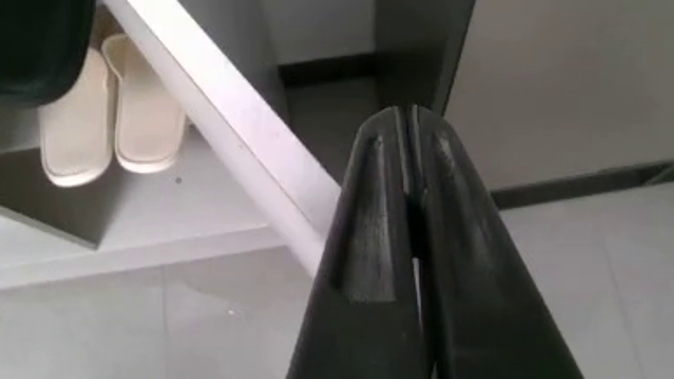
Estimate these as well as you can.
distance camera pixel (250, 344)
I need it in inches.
41.9 in

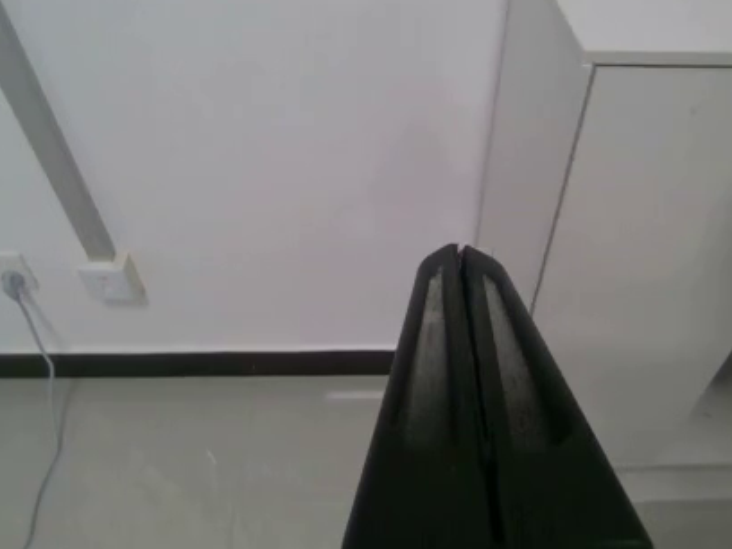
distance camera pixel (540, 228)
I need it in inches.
23.4 in

